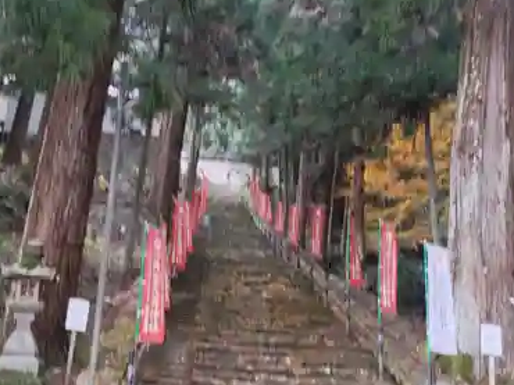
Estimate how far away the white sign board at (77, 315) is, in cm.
792.6
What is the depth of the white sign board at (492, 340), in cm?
802.0
